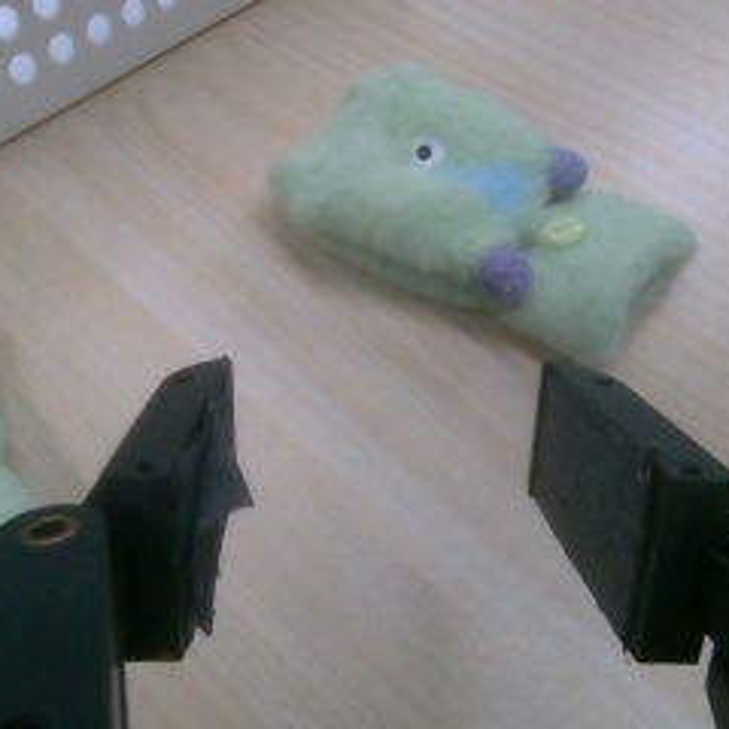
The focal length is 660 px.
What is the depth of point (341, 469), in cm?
16.5
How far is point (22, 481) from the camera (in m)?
0.16
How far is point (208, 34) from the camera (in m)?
0.26
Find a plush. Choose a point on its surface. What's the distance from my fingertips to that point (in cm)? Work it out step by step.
Where the fingertips would meet: at (375, 402), depth ≈ 11.2 cm
Plush: at (429, 189), depth ≈ 18.1 cm
Forward = object depth − fingertip depth = 18.1 − 11.2 = 6.9 cm
Right of the fingertips ≈ 2.0 cm
Down from the fingertips ≈ -5.4 cm
Distance = √(forward² + right² + down²) = √(6.9² + 2.0² + (-5.4)²) = 9.0 cm
